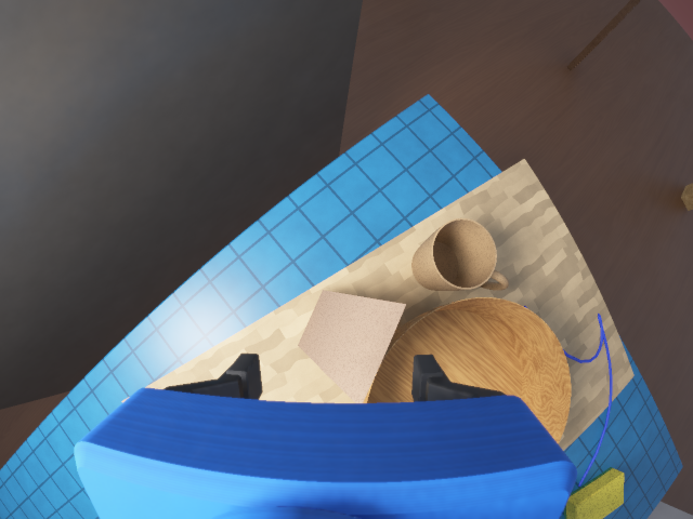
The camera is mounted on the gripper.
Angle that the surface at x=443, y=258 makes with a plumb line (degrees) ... 90
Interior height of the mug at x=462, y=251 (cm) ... 9.5
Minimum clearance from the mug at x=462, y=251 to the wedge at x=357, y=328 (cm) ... 7.0
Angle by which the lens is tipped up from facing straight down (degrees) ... 10
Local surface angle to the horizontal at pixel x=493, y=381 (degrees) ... 0
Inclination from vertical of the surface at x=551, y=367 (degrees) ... 5
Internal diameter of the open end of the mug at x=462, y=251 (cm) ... 7.2
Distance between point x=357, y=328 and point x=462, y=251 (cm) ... 21.3
